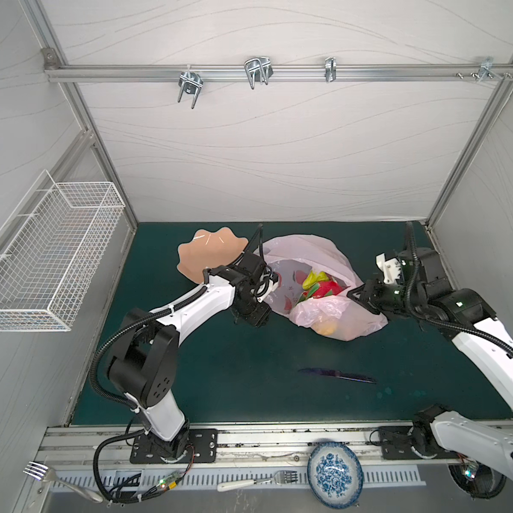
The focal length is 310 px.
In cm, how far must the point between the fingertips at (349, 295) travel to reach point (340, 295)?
2.2
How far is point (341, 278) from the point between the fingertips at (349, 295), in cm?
4.5
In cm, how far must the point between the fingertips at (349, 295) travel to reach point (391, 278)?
11.0
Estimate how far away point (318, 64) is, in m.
0.83
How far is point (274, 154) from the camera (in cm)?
104.3
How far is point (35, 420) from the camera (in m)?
0.74
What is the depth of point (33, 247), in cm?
70.4
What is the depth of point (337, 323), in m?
0.85
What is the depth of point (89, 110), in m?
0.92
